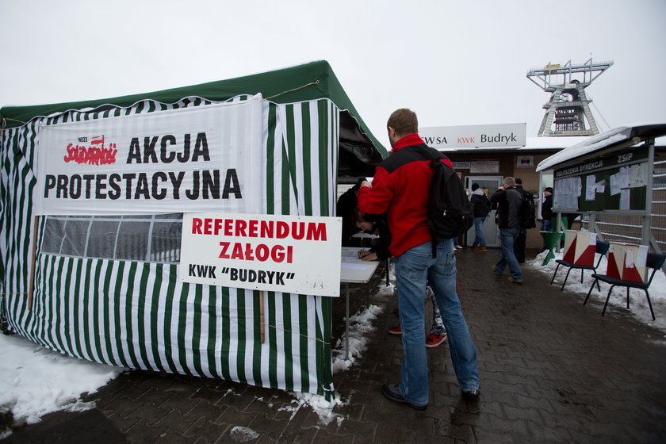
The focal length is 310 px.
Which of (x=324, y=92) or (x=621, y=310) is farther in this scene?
(x=621, y=310)

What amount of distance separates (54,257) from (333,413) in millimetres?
3017

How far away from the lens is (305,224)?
226 cm

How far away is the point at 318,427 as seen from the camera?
207 centimetres

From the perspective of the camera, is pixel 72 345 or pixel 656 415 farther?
pixel 72 345

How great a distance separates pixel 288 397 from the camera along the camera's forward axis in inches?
93.5

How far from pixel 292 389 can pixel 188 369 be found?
0.91 metres

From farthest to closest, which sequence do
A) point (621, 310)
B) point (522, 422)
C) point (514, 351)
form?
point (621, 310) > point (514, 351) > point (522, 422)

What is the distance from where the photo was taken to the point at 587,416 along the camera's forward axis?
2158mm

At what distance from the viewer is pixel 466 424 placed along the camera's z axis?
208 cm

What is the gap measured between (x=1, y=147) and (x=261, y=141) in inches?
124

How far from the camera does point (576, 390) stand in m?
2.47

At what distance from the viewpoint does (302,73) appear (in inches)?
88.0

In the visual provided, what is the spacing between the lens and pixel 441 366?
9.31 ft

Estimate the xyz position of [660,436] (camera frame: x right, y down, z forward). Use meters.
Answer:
(2.06, 1.34, 1.96)

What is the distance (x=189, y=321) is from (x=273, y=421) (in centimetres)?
104

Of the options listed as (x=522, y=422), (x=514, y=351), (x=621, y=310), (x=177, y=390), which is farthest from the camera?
(x=621, y=310)

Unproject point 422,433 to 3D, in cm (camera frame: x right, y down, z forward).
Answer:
(58, 135, 200)

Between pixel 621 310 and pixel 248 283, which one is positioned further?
pixel 621 310

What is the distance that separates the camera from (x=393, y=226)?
7.27ft

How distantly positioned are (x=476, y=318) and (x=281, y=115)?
11.4 ft

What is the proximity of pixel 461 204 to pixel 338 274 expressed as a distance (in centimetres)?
97

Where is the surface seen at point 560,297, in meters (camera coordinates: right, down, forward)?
(3.55, 1.18, 4.88)
